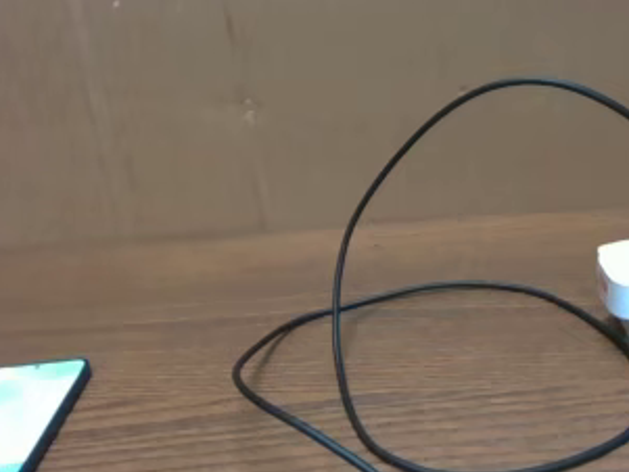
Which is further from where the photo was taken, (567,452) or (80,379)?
(80,379)

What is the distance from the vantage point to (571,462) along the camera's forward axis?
32.3 centimetres

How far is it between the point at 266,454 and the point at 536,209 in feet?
1.171

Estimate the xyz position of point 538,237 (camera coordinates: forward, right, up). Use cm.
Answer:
(55.7, 18.7, -0.1)

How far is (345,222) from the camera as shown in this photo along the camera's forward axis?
2.104 ft

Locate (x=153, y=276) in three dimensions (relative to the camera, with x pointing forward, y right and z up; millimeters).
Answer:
(599, -139, -36)

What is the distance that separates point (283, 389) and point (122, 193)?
12.93 inches

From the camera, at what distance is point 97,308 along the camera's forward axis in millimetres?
561

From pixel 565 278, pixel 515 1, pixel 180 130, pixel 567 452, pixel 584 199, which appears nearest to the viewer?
pixel 567 452

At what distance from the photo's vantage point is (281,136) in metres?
0.620

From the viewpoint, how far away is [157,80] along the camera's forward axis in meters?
0.620

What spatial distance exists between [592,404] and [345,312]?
0.621 feet

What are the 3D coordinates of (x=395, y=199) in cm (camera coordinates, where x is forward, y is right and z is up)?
(62.5, 7.6, 3.3)

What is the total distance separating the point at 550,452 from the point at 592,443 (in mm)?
22

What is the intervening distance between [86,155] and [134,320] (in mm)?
207

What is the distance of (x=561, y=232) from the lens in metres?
0.555

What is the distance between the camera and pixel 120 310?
0.551m

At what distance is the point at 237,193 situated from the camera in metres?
0.649

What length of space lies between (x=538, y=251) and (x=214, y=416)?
0.286m

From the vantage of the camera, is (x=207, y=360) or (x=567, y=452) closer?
(x=567, y=452)

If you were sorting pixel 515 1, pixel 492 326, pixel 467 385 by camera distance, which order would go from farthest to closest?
pixel 515 1, pixel 492 326, pixel 467 385

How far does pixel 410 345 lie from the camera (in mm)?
442
